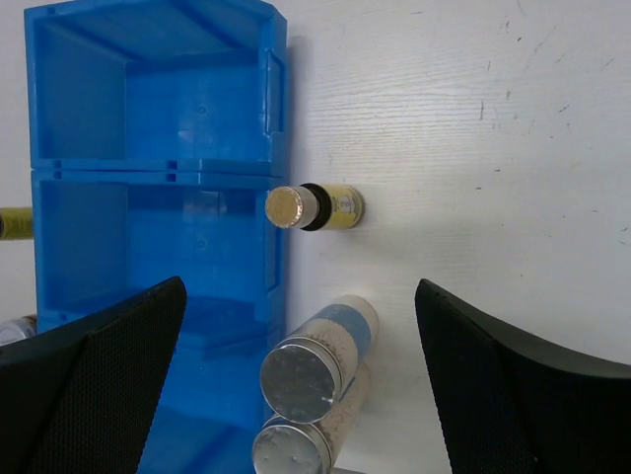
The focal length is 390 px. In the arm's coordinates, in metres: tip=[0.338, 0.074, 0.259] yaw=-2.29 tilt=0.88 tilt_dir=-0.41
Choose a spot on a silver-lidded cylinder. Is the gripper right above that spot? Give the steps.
Silver-lidded cylinder: at (310, 369)
Going straight down, the gripper lands at: (393, 245)
Offset right in the picture ≈ -0.031 m
Offset up in the picture ≈ -0.075 m
Picture right, in the arm's axes = (cos(yaw), sin(yaw)) = (cos(-2.29), sin(-2.29)) = (-0.659, -0.752)
Picture up, in the arm's axes = (-sin(yaw), cos(yaw)) = (0.752, -0.659)
Move = offset right · picture right + offset up · picture up = -0.031 · (-0.659, -0.752) + (-0.075) · (0.752, -0.659) = (-0.036, 0.073) m
Target = tip + move = (0.338, 0.074) + (-0.036, 0.073) = (0.302, 0.147) m
Distance to move = √((-0.036)² + 0.073²) = 0.081 m
Lined up (within 0.02 m)? 0.081 ≥ 0.02, so no
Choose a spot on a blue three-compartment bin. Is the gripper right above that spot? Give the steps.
Blue three-compartment bin: at (159, 98)
Going straight down, the gripper lands at: (393, 245)
Offset right in the picture ≈ -0.277 m
Offset up in the picture ≈ 0.166 m
Picture right, in the arm's axes = (cos(yaw), sin(yaw)) = (cos(-2.29), sin(-2.29)) = (-0.659, -0.752)
Picture up, in the arm's axes = (-sin(yaw), cos(yaw)) = (0.752, -0.659)
Move = offset right · picture right + offset up · picture up = -0.277 · (-0.659, -0.752) + 0.166 · (0.752, -0.659) = (0.307, 0.099) m
Target = tip + move = (0.338, 0.074) + (0.307, 0.099) = (0.645, 0.173) m
Distance to move = √(0.307² + 0.099²) = 0.323 m
Lined up (within 0.02 m)? 0.323 ≥ 0.02, so no
